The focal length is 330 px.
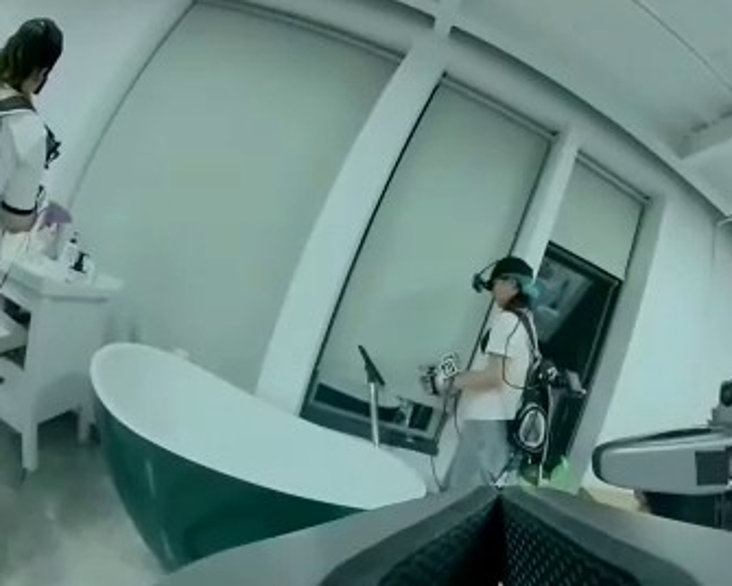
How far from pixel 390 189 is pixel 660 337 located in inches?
75.22

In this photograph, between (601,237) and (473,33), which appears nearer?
(473,33)

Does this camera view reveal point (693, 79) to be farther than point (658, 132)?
No

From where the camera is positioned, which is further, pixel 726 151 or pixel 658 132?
pixel 658 132

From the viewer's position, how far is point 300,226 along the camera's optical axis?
5.911 feet

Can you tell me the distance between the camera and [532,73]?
1608 mm

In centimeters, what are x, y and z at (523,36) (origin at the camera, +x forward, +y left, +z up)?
(144.3, -71.9, 143.7)

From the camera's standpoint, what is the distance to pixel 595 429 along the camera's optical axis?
1528 mm

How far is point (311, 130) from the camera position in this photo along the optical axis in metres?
1.832

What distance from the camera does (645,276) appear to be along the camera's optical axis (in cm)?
154.9

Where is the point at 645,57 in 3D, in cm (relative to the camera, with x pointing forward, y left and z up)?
(114.5, -131.7, 133.5)

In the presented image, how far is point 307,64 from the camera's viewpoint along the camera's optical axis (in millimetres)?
1858

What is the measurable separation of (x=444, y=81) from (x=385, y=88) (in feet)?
1.423

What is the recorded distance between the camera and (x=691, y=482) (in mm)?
99

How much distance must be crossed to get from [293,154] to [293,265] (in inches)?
23.58

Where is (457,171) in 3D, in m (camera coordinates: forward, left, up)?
(1.807, -0.485, 0.704)

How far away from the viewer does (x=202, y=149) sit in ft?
6.007

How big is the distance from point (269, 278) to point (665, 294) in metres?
2.358

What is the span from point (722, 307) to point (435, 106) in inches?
98.16

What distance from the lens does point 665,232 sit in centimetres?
154.1

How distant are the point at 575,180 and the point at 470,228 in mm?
812
